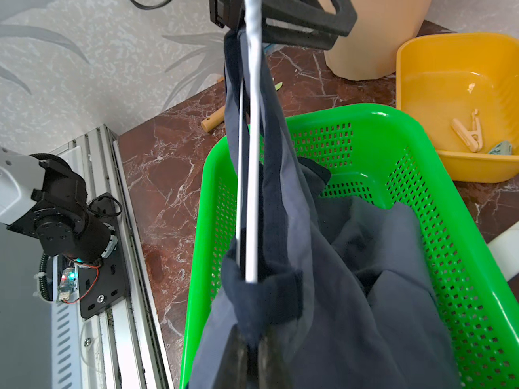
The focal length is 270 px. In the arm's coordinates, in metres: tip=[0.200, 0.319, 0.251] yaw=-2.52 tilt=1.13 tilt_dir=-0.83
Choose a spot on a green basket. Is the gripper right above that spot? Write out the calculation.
Green basket: pixel (352, 110)
Going straight down, the gripper lands at: (305, 380)
Offset right in the picture ≈ 0.097 m
Offset up in the picture ≈ 0.266 m
Picture right, in the arm's axes = (cos(yaw), sin(yaw)) = (cos(-2.52), sin(-2.52)) = (-0.813, -0.582)
Picture up, in the arm's axes = (-sin(yaw), cos(yaw)) = (0.582, -0.813)
Move = offset right · picture right + offset up · picture up = 0.097 · (-0.813, -0.582) + 0.266 · (0.582, -0.813) = (0.076, -0.273) m
New position = tip + move = (0.200, 0.319) + (0.076, -0.273) = (0.276, 0.046) m
Length of the move = √(0.076² + (-0.273)²) = 0.283 m
Lined up (within 0.02 m)? 0.283 ≥ 0.02, so no
